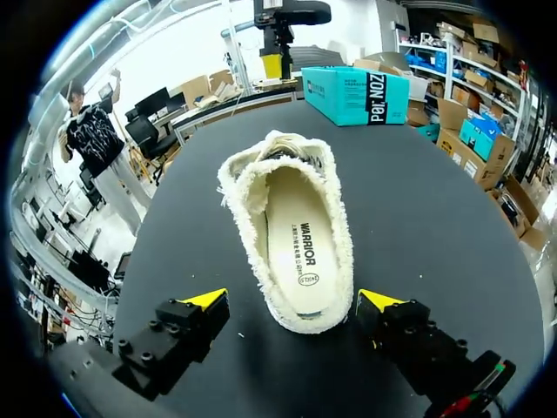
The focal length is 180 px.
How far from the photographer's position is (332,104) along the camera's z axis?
38.2cm

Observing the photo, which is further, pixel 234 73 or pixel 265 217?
pixel 234 73

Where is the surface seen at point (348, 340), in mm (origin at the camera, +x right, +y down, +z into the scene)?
(51, 102, 129)

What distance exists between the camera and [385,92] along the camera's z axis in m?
0.33

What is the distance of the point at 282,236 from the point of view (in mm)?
183

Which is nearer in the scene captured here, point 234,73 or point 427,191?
point 427,191

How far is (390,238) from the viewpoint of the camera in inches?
7.44

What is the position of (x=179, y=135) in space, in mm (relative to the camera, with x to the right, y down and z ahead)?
(-866, -678, 1124)

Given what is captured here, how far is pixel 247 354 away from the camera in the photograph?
0.428ft

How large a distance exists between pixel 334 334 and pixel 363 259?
0.270ft

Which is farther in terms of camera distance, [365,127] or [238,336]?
[365,127]

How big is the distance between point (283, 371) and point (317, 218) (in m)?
0.15

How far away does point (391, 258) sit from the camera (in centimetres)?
17.3

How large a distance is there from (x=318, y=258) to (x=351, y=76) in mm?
400

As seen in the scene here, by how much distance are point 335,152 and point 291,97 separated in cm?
114.0

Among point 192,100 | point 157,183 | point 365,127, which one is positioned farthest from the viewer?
point 157,183

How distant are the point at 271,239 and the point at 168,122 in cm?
288.3

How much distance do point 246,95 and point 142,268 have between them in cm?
131.8

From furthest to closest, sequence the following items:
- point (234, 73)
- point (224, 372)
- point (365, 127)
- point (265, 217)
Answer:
point (234, 73)
point (365, 127)
point (265, 217)
point (224, 372)

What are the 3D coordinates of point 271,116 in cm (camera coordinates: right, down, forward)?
(-6.3, -34.7, 52.7)

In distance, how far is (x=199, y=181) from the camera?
0.32 m

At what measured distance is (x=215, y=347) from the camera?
13.6 cm

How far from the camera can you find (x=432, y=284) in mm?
143
